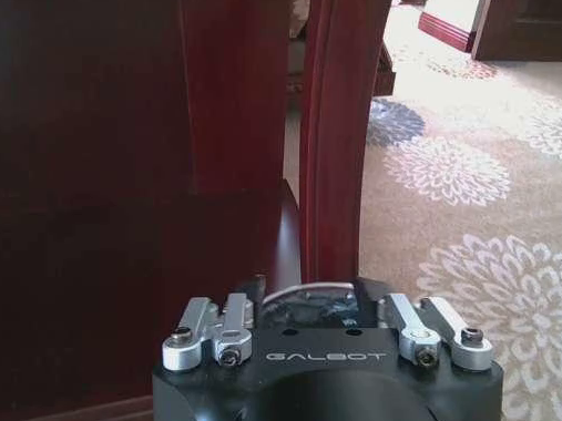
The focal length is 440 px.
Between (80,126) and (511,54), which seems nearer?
(80,126)

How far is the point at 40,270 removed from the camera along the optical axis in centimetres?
70.2

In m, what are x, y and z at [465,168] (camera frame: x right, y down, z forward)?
(0.477, -0.108, 1.105)

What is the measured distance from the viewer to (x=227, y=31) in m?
0.71

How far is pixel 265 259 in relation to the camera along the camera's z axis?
0.74m

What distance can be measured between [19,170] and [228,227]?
14.39 inches

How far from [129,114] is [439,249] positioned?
634 mm

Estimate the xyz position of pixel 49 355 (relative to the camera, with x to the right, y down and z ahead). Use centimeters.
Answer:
(-30.9, 19.3, 59.2)

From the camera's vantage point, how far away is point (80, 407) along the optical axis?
542mm

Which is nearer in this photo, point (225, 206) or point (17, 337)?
point (17, 337)

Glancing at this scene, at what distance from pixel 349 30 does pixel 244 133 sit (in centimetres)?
45.5

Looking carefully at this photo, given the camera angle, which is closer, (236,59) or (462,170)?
(236,59)

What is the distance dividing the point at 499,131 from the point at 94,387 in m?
1.25

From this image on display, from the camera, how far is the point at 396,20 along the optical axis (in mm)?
2335

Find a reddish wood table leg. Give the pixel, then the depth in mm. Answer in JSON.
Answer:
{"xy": [337, 111], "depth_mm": 431}

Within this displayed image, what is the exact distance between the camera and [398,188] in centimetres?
102.0

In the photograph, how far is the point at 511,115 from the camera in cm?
137.9

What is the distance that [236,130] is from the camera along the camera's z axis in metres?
0.81
